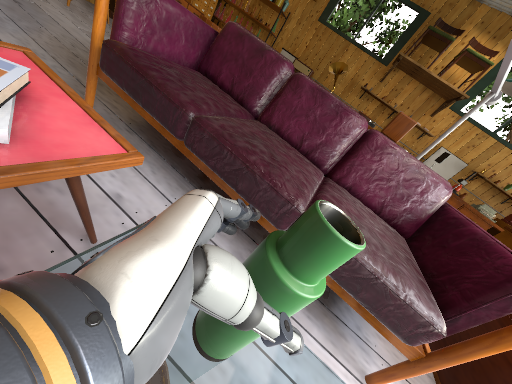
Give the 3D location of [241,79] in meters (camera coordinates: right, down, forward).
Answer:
(-0.089, -0.693, 1.206)

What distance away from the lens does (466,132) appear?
351.1 centimetres

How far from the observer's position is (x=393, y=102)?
3.796 metres

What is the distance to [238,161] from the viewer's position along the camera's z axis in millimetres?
723

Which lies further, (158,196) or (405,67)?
(405,67)

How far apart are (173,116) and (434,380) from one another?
182.8 centimetres

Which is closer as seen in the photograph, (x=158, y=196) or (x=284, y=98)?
(x=158, y=196)

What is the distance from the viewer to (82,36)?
1.834 metres

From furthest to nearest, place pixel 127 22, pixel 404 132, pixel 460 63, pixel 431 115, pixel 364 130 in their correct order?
pixel 431 115 → pixel 460 63 → pixel 404 132 → pixel 364 130 → pixel 127 22

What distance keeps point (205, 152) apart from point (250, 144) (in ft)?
0.595

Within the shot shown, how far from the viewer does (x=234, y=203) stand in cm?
16.7

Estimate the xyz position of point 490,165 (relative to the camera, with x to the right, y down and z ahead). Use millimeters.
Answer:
(4192, -474, 3501)

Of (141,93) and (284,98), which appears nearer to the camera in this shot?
(141,93)

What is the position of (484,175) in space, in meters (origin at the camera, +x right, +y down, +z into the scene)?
(4.164, -0.301, 3.569)

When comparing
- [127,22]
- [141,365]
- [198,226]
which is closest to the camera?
[141,365]

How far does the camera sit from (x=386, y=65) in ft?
12.044

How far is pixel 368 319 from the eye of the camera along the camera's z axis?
0.736 m

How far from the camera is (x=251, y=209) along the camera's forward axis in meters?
0.201

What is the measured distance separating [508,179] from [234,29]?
517.2 cm

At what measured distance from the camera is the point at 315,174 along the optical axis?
3.338 feet

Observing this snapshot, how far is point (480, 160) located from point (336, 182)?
435.8 cm

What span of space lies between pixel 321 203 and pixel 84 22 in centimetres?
334.8

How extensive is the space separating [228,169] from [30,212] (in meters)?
0.625
